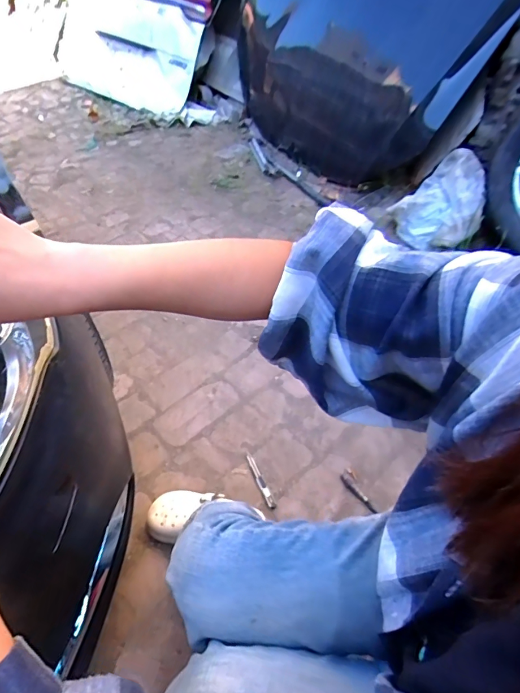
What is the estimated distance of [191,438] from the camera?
40.04 inches

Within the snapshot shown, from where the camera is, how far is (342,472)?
3.200ft

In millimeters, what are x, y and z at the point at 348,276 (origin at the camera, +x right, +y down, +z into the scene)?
(70, -55, 319)

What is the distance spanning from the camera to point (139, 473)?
3.167ft

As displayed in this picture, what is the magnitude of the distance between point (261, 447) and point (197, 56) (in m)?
2.288

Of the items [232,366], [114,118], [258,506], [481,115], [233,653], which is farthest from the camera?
[114,118]

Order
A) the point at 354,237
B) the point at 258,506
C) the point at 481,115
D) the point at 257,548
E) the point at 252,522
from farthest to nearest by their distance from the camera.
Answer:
the point at 481,115 > the point at 258,506 > the point at 252,522 > the point at 257,548 > the point at 354,237

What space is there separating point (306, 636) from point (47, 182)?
2.106 m

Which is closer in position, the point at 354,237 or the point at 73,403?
the point at 354,237

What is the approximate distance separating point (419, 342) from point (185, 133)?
2.209 metres

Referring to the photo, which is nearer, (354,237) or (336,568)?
(354,237)

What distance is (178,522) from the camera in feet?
2.728

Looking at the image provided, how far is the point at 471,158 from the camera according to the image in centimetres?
146.5

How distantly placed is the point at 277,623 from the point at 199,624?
0.079 m

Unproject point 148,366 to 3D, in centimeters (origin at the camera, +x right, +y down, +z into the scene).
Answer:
(-32.5, 5.7, 118.2)

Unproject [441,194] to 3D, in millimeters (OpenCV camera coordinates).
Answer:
(649, -546, 1448)

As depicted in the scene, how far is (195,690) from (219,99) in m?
2.722

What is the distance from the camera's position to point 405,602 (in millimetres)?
309

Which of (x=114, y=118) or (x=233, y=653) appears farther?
(x=114, y=118)

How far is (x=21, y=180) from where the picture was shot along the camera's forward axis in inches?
75.55

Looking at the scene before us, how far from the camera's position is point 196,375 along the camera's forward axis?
116.2 centimetres

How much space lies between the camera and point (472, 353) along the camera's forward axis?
10.42 inches

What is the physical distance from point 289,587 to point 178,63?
266.1 centimetres
